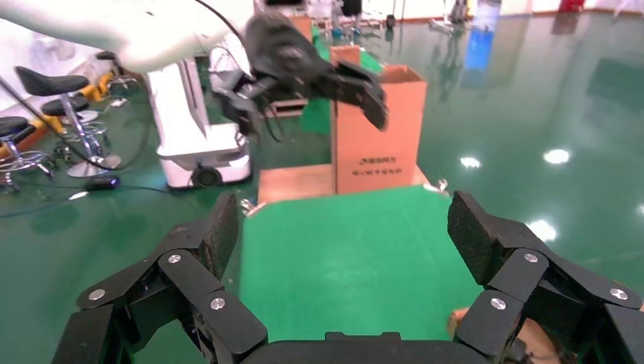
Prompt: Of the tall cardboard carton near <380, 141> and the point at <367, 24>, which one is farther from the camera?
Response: The point at <367, 24>

